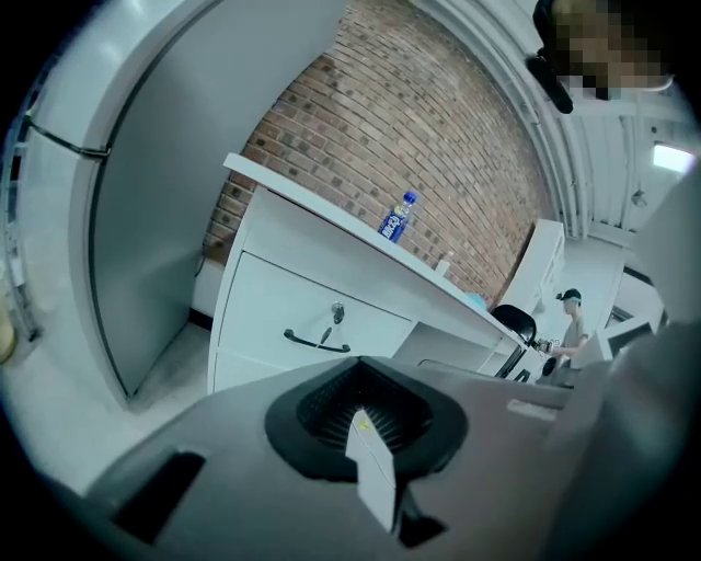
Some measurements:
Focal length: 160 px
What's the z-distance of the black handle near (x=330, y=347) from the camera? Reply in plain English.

Roughly 25.3 cm.

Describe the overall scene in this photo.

A wide, tilted fisheye view shows an indoor room with white furniture along a brick wall and a large grey-and-white appliance or cabinet on the left. A bottle with a blue cap stands on the white counter, and a person in a dark cap is in the background on the right. The grey and black parts of the gripper fill the bottom of the view.

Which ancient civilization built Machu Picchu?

The Inca

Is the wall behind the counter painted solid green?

No, it isn't.

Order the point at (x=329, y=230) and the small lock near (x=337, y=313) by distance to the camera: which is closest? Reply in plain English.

The point at (x=329, y=230) is nearer.

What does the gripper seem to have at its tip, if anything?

A flat, pale, pointed piece

